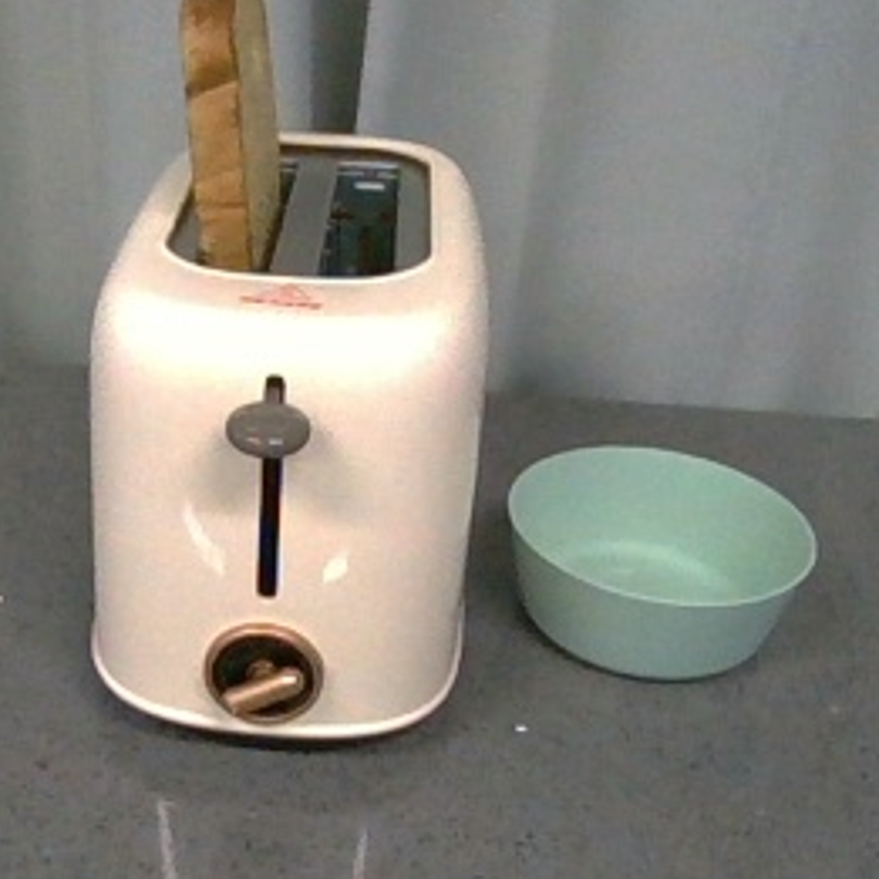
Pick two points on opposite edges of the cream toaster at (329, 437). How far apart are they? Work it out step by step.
Real size ~ 12.0 cm
Edge pixels: (92, 437), (476, 437)
Apparent size = 476 - 92 = 384 px
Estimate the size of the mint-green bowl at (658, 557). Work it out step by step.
Real size ~ 11.4 cm
Edge pixels: (516, 564), (813, 564)
Apparent size = 813 - 516 = 297 px
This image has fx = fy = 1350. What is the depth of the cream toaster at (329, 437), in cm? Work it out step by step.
Distance = focal length * real size / apparent size = 1350 * 12.0 / 384 = 42.2 cm
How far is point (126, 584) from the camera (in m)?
0.445
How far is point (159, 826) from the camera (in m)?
0.443
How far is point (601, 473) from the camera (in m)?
0.589
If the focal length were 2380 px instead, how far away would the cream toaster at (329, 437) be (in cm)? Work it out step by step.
Distance = focal length * real size / apparent size = 2380 * 12.0 / 384 = 74.4 cm
